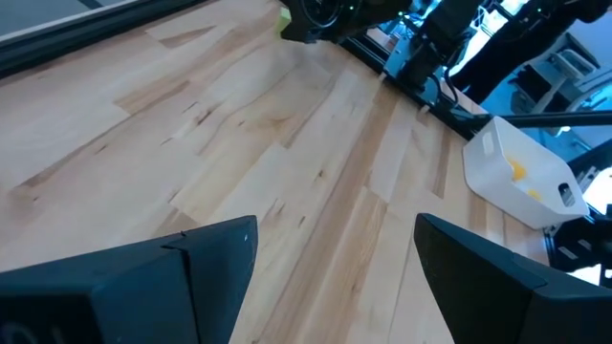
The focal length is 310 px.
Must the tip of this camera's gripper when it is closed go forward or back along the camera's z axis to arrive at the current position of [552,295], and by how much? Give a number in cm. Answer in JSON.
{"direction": "back", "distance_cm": 5.4}

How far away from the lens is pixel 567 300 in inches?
2.02

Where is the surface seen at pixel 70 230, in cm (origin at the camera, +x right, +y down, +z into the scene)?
(-18.9, 4.4, 24.2)

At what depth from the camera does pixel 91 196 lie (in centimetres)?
26.3

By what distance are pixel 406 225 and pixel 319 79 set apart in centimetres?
27.1

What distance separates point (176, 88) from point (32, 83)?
13.0 centimetres

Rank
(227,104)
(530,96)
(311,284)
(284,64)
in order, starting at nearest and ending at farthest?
(311,284), (227,104), (284,64), (530,96)

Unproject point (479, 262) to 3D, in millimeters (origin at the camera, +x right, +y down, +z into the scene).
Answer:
(40, 20, 72)

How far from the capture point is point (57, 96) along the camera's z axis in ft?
0.972

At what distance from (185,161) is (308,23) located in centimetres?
24.1

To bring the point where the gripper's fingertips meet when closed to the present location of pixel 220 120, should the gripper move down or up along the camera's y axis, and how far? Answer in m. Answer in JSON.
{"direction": "up", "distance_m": 0.085}

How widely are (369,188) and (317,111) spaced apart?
140mm

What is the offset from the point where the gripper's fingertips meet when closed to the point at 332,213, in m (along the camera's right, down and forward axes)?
(0.018, 0.027, 0.262)

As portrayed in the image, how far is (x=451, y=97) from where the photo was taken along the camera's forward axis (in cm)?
65.9

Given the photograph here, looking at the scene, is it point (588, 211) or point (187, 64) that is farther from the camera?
point (588, 211)

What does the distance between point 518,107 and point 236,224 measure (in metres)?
2.720

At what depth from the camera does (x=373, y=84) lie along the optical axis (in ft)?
1.918

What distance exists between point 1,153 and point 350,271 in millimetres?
333

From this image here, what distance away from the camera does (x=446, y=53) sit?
550 millimetres

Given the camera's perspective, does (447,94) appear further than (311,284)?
Yes

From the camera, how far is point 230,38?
1.531ft

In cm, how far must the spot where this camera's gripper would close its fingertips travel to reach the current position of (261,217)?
22.7

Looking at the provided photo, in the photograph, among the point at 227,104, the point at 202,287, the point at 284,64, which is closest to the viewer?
the point at 202,287

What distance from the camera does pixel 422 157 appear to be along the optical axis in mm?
527

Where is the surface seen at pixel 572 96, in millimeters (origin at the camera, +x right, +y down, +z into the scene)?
(1764, -533, 2055)

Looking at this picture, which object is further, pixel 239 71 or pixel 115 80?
pixel 239 71

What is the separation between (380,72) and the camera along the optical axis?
617 mm
